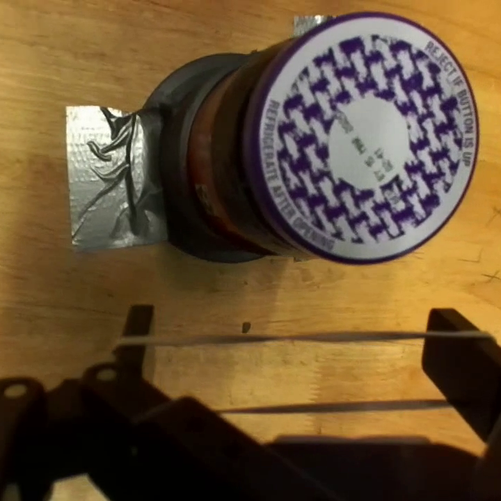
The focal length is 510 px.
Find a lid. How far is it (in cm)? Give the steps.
Position in the image: (362, 126)
Endpoints: (243, 138), (477, 138)
Size in pixels = 477 - 243 = 234 px
Real size ≈ 6.5 cm
Depth = focal length · real size / size in pixels = 510 · 6.5 / 234 = 14.2 cm
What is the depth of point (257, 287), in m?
0.28
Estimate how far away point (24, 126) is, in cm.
23.9
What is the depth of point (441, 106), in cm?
13.6
